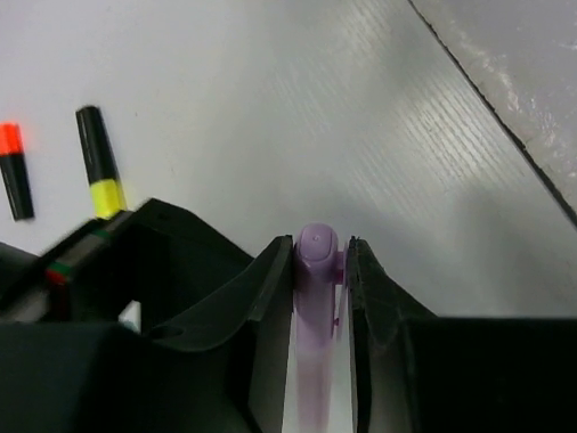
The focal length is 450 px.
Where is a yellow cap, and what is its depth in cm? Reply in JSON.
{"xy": [107, 194], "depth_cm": 40.1}
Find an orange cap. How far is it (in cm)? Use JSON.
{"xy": [8, 143], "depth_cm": 46.7}
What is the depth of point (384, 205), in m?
0.29
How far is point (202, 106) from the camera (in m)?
0.36
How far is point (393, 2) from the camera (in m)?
0.28
